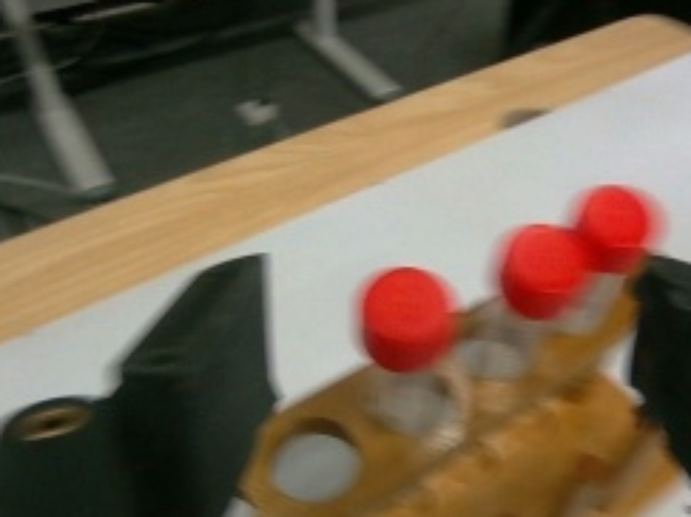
The spot at 484,515 is at a depth of twenty-one centimetres.
The spot at 533,146 is at a depth of forty centimetres.
The spot at 553,299 is at a depth of thirteen centimetres.
The spot at 550,29 is at a depth of one hundred forty-seven centimetres.
